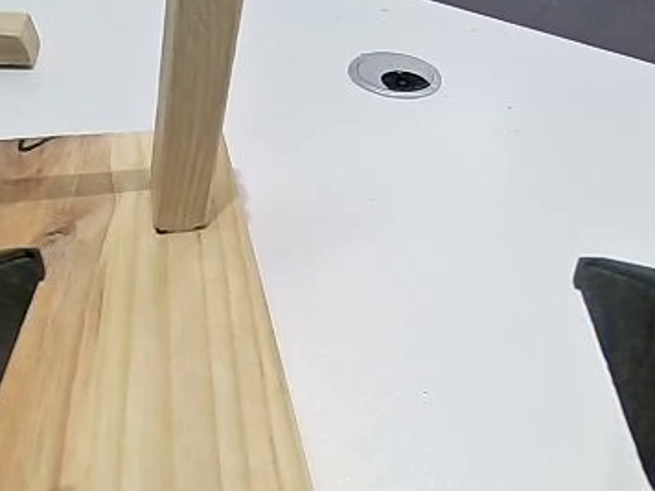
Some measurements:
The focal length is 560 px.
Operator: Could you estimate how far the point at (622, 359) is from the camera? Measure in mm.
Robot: 85 mm.
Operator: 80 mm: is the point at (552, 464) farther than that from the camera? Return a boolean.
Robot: True
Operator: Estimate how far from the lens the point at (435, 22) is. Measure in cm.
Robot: 41.0 cm.
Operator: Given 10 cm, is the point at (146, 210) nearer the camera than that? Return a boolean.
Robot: False
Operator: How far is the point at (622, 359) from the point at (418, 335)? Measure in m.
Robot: 0.120 m.
